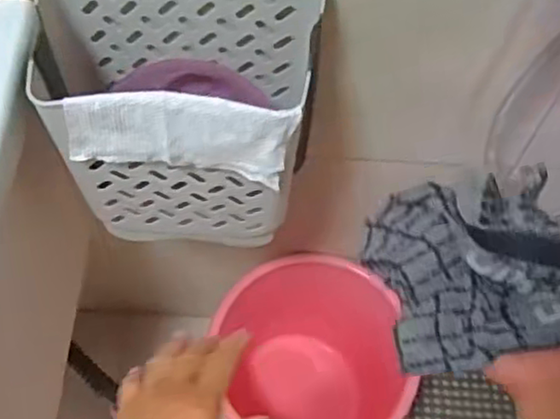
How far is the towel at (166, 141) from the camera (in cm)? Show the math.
Endpoints: (61, 110), (296, 142)
Actual size ≈ 21.4 cm
Apparent size = √((296 - 61)² + (142 - 110)²) = 237 px
Focal length ≈ 650 px
Depth = focal length · actual size / apparent size = 650 · 21.4 / 237 = 58.7 cm
